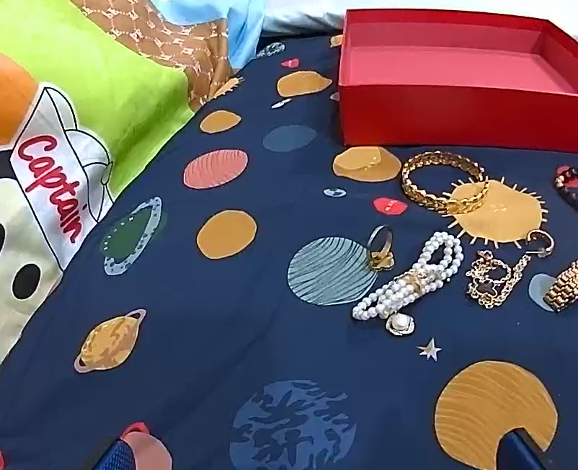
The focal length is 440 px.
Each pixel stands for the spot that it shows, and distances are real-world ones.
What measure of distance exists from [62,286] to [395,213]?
0.697 ft

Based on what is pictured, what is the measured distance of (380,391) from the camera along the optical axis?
17.5cm

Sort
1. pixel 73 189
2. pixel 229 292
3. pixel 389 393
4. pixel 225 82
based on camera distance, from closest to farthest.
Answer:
1. pixel 389 393
2. pixel 229 292
3. pixel 73 189
4. pixel 225 82

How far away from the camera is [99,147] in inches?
12.03

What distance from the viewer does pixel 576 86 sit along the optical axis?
14.44 inches

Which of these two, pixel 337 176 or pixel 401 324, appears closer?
pixel 401 324

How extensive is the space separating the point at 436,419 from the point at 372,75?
13.62 inches

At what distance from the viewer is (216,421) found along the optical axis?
0.574 ft

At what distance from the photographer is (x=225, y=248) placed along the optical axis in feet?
0.84

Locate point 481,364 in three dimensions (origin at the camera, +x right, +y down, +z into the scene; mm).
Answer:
(85, 55, 177)

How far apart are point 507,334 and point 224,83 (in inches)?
15.35

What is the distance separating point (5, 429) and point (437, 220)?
268mm

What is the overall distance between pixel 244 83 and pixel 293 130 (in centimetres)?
13.5

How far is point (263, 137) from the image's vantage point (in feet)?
1.15

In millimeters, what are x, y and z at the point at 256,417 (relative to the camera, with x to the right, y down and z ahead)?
(-14, 76, 174)

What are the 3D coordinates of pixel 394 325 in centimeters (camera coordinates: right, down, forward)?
(4.9, 4.1, 19.8)

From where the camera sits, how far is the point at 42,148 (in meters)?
0.27

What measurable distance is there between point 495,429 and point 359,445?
57 millimetres

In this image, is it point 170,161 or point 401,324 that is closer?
point 401,324

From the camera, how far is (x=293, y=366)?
191 mm

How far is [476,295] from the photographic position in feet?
0.67

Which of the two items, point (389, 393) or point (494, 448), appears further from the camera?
point (389, 393)

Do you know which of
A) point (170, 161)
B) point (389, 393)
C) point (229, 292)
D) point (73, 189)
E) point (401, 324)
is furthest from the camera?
point (170, 161)
